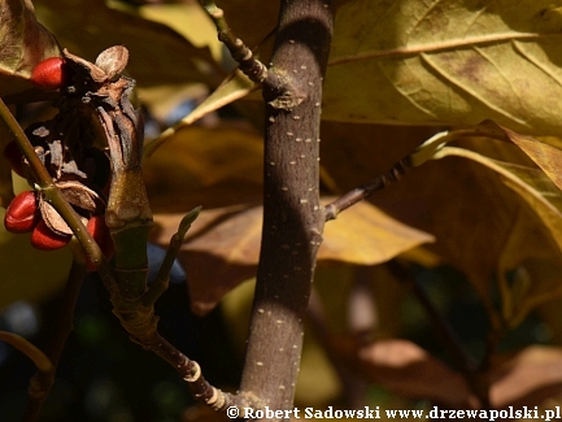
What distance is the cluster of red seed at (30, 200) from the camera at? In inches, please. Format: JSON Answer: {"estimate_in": 14.4}
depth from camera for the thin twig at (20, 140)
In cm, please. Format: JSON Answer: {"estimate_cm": 34.5}
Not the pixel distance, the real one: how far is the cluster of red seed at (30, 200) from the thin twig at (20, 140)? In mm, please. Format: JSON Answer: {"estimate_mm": 24}
